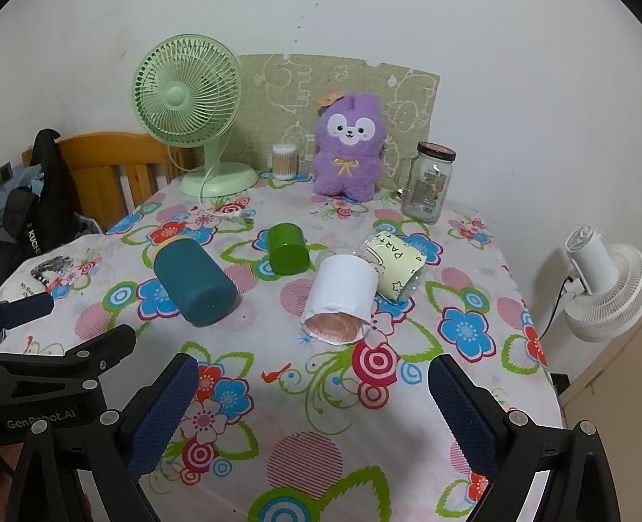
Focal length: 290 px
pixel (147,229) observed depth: 428 millimeters.
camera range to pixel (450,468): 177 millimeters.
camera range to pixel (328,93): 536 millimeters.
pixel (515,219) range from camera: 603 millimeters.
